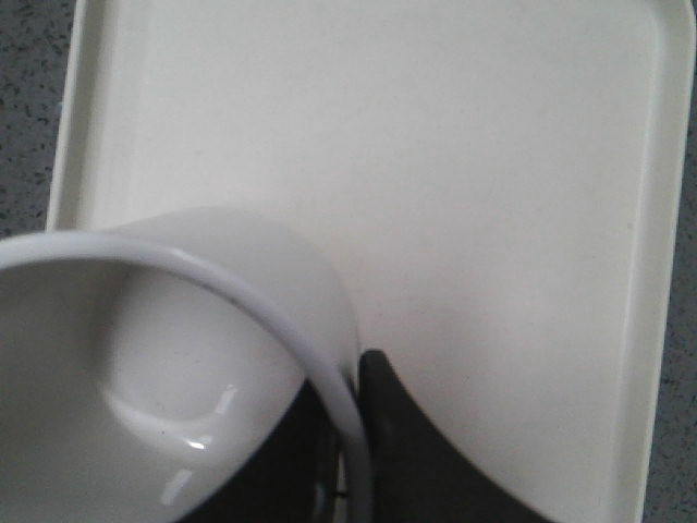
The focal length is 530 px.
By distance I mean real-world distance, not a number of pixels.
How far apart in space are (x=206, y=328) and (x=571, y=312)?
0.139m

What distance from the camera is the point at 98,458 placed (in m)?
0.144

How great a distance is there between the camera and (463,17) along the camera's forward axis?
20.3 cm

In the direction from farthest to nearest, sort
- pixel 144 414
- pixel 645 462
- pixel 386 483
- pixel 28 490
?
1. pixel 645 462
2. pixel 144 414
3. pixel 28 490
4. pixel 386 483

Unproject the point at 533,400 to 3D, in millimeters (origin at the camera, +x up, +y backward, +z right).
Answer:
(-59, -210, 73)

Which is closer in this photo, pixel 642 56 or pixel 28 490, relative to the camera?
pixel 28 490

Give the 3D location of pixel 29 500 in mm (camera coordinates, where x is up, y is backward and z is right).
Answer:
(-57, -123, -72)

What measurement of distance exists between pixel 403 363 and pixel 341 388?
4.29 inches

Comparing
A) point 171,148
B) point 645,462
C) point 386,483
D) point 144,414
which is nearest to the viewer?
point 386,483

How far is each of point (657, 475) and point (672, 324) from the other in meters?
0.063

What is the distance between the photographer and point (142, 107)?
0.181 m

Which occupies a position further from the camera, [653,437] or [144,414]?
[653,437]

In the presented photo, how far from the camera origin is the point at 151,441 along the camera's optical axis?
0.522 feet

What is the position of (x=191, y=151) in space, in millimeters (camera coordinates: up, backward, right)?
(33, -184, -53)

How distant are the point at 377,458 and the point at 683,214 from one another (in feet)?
0.688

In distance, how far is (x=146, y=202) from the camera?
0.597 ft

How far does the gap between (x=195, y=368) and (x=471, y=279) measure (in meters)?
0.105

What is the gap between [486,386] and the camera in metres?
0.206

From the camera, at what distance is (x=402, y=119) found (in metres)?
0.199

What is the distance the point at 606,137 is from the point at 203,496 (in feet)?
0.632

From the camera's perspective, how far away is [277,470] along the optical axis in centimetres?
7.3

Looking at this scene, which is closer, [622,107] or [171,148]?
[171,148]

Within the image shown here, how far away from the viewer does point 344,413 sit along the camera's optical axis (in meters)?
0.091
